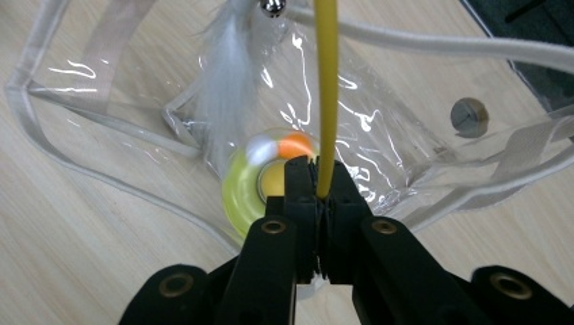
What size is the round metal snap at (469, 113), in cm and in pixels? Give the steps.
Real size: about 4.7 cm
Opposite edges: (469, 98), (469, 137)
Apparent size = 137 - 98 = 39 px
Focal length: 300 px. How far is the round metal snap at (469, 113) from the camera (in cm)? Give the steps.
Distance = focal length * real size / apparent size = 300 * 4.7 / 39 = 36.2 cm
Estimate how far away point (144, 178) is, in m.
0.301
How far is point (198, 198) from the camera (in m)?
0.306
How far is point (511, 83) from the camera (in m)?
0.357
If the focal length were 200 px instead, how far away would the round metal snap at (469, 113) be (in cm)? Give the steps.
Distance = focal length * real size / apparent size = 200 * 4.7 / 39 = 24.1 cm
